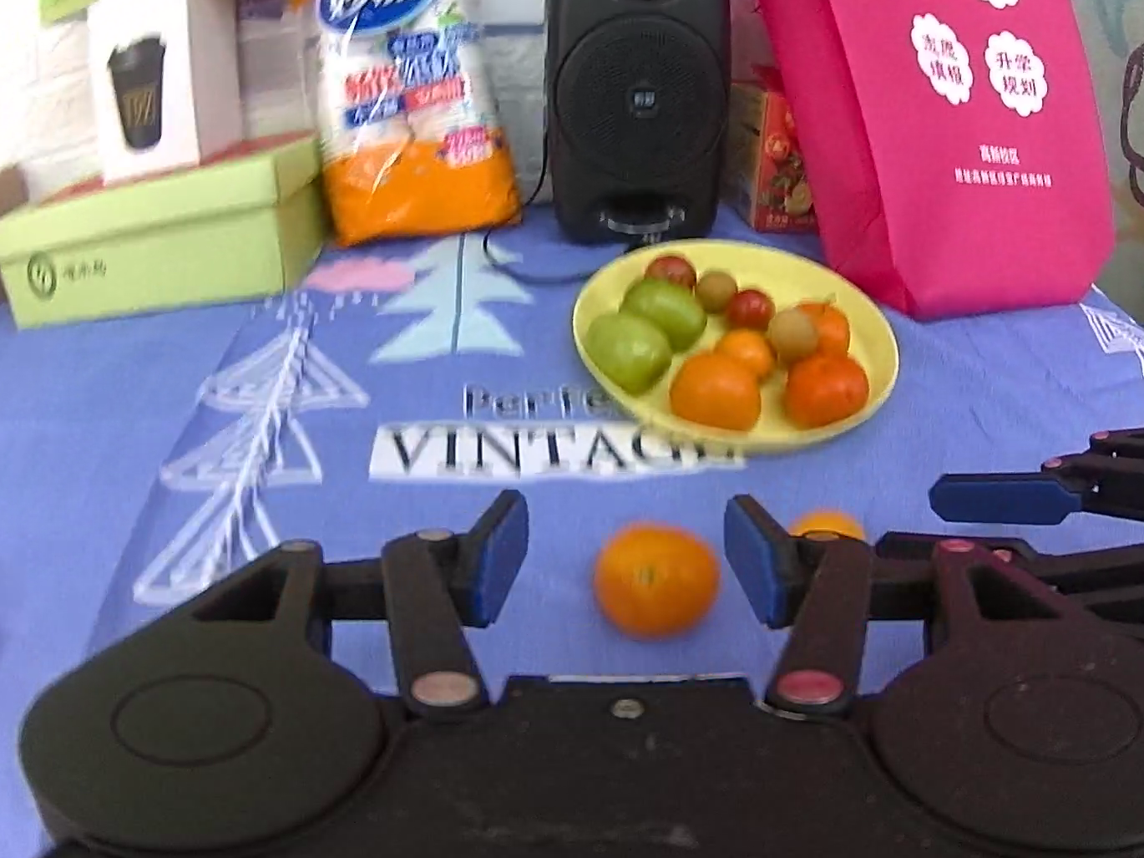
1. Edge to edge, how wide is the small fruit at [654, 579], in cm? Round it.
4 cm
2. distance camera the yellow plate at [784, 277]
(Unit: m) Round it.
0.40 m
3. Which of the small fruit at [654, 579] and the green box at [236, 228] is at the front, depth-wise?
the small fruit
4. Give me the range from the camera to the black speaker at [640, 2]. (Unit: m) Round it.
0.37 m
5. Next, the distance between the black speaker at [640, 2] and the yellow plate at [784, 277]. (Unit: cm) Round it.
21 cm
